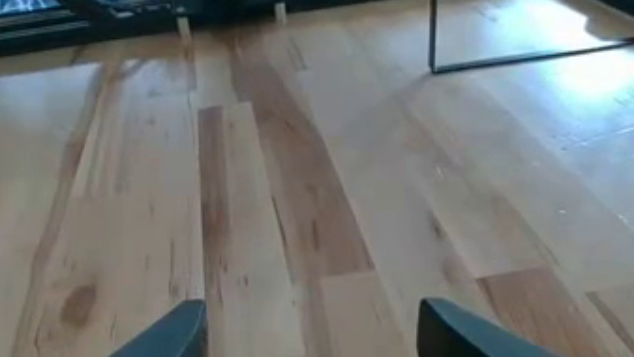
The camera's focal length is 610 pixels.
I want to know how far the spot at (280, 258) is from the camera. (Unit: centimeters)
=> Looks like 32.2 centimeters.
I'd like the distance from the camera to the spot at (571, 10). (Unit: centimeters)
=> The depth is 62.1 centimeters.
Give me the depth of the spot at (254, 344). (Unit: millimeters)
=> Estimated at 270 millimeters.
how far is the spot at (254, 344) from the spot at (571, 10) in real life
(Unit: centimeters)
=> Around 50.3 centimeters.
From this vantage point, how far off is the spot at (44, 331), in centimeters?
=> About 28.3 centimeters from the camera.
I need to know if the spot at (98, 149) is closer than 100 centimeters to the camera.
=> Yes
